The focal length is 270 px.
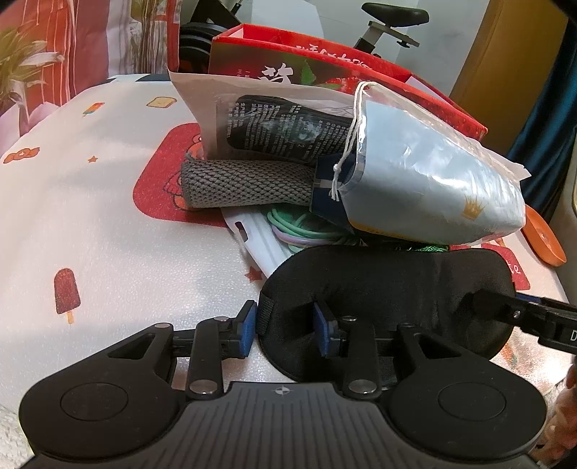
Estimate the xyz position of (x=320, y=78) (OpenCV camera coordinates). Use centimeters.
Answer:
(3.2, -14.5, 20.4)

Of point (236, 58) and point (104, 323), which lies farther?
point (236, 58)

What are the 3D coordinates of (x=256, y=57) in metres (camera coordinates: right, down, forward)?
(-0.024, -0.157, 0.188)

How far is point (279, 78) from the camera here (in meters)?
0.20

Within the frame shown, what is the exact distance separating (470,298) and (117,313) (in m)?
0.25

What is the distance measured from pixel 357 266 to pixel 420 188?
2.47 inches

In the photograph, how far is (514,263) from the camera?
0.960 ft

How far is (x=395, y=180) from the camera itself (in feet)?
0.40

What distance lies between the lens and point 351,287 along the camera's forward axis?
0.16m

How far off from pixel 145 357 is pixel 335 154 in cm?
18.2

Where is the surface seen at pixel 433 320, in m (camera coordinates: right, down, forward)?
(0.101, 0.052, 0.156)

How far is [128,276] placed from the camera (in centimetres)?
16.7

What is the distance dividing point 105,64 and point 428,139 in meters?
0.61

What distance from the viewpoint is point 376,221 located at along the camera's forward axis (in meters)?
0.15

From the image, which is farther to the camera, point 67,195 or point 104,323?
point 67,195

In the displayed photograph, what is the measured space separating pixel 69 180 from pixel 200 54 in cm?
84.8

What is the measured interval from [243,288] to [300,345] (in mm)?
60

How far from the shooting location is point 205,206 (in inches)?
8.03

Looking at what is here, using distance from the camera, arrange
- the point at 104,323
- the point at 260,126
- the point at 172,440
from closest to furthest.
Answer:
the point at 172,440, the point at 104,323, the point at 260,126

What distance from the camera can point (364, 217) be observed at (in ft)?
0.48

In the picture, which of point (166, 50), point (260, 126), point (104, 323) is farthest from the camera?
point (166, 50)

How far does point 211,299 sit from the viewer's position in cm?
17.3
